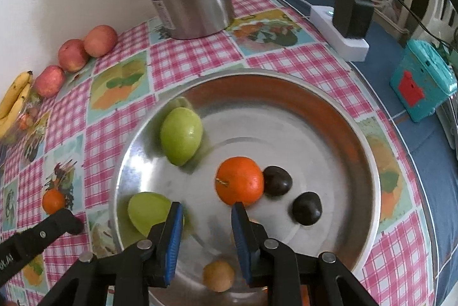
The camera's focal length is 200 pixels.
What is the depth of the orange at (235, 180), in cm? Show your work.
Physical size ≈ 3.6 cm
Opposite edges: (215, 180), (263, 182)
Size in the image = √((263 − 215)² + (182 − 180)²) = 48 px
Depth = focal length × physical size ÷ size in the image = 200 × 3.6 ÷ 48 = 15.0 cm
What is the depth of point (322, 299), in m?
0.05
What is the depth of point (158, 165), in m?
0.19
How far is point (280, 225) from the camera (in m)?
0.15
